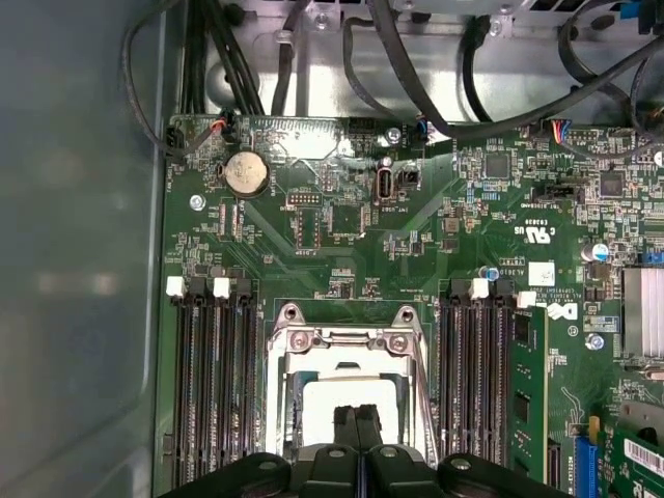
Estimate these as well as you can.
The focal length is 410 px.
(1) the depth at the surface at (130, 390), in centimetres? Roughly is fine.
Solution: Roughly 18 centimetres from the viewpoint.
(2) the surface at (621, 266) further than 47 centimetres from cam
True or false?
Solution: false
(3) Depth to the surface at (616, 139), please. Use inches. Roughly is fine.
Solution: I'd estimate 8 inches.
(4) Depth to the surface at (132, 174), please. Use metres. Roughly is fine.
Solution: The surface at (132, 174) sits about 0.17 metres away.
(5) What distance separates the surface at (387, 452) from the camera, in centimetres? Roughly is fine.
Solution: Somewhere near 11 centimetres.
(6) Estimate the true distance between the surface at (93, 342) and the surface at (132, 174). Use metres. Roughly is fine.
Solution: Close to 0.07 metres.
